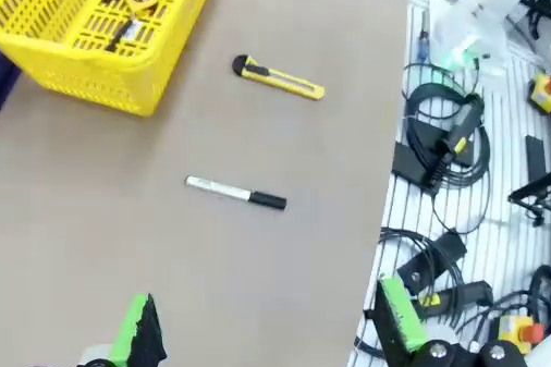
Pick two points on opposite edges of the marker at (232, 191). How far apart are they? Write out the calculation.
Physical size ≈ 13.7 cm
Edges: (185, 180), (285, 204)
Size in pixels = sqrt((285 - 185)^2 + (204 - 180)^2) = 103 px
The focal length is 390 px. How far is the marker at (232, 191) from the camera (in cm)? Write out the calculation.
Distance = focal length * physical size / size in pixels = 390 * 13.7 / 103 = 51.9 cm
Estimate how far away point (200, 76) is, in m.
0.580
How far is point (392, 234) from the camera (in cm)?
64.9
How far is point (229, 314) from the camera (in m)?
0.474
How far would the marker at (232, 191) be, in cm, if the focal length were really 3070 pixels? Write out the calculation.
Distance = focal length * physical size / size in pixels = 3070 * 13.7 / 103 = 408.3 cm
